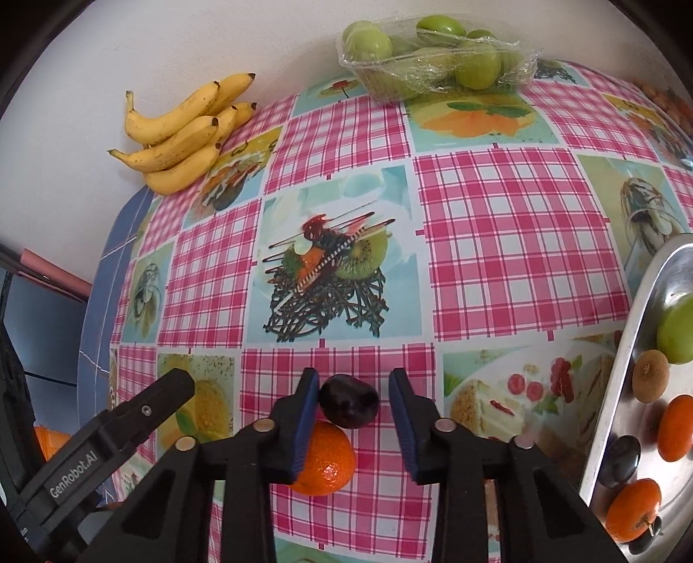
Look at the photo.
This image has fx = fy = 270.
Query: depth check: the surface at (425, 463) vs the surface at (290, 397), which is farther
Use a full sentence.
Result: Measured from the camera, the farther of the surface at (425, 463) and the surface at (290, 397) is the surface at (290, 397).
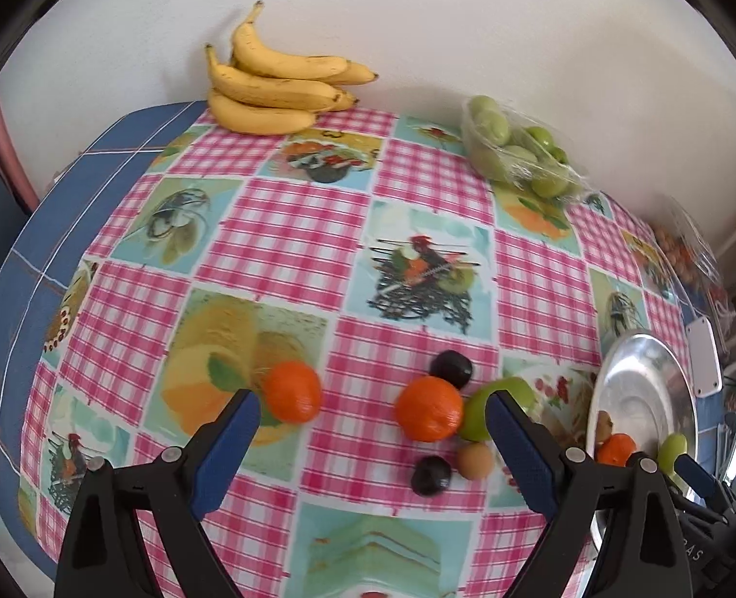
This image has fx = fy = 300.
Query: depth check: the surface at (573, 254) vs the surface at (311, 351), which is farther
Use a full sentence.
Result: Measured from the camera, the farther of the surface at (573, 254) and the surface at (311, 351) is the surface at (573, 254).
